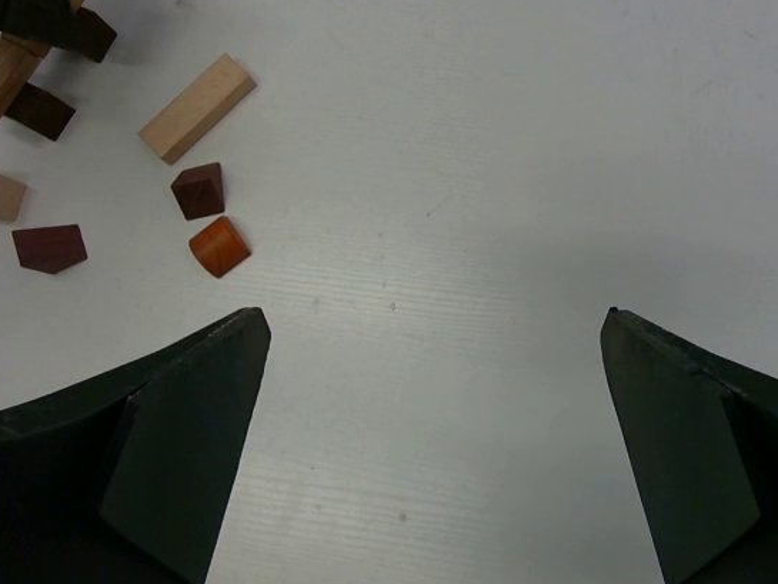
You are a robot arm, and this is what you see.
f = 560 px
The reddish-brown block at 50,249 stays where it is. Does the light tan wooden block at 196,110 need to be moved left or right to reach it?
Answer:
Left
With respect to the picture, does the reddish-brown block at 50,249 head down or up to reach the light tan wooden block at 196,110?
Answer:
Up
